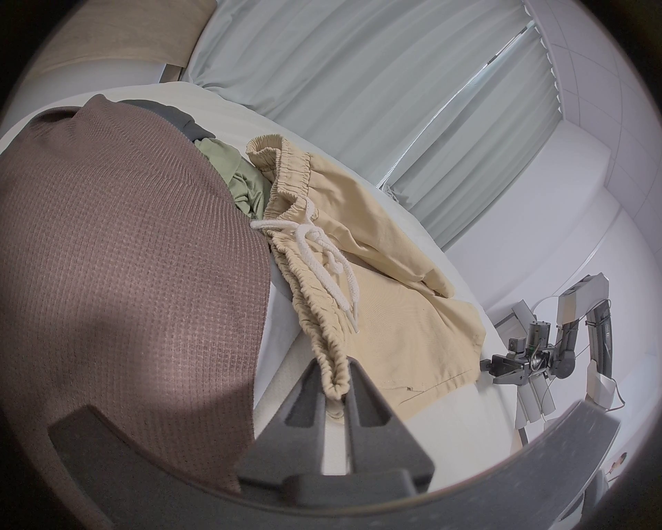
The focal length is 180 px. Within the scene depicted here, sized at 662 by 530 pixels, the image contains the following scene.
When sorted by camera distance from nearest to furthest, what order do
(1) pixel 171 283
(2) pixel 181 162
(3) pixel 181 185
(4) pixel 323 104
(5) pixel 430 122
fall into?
(1) pixel 171 283 → (3) pixel 181 185 → (2) pixel 181 162 → (4) pixel 323 104 → (5) pixel 430 122

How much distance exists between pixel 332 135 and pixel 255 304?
46.67 inches

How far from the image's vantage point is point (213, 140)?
0.156 metres

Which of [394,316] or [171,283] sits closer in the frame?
[171,283]

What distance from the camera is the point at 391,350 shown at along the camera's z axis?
0.490ft

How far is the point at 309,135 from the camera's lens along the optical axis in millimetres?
921

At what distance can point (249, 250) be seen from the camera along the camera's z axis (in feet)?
0.319

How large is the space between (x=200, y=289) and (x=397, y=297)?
0.690 ft

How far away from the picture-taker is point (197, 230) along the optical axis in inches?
2.94

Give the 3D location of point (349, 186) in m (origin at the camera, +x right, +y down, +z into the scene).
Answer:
(0.018, -0.078, 0.169)

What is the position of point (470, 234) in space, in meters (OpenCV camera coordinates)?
(1.675, -0.372, 1.799)

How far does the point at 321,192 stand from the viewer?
16.5cm

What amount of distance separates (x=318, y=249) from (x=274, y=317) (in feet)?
0.212

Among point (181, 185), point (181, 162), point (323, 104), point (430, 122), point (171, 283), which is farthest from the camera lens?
point (430, 122)

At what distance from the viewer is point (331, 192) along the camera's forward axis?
0.169 m

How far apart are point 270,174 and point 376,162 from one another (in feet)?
3.945

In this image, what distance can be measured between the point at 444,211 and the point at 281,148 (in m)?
1.874

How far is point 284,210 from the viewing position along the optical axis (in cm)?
14.6

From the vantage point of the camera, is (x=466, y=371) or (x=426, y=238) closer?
(x=466, y=371)

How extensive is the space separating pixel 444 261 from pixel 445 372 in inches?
35.63

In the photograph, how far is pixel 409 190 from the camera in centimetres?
133.1

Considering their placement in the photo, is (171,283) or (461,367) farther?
(461,367)

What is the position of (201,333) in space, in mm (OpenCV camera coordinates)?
(-52, 27, 59)
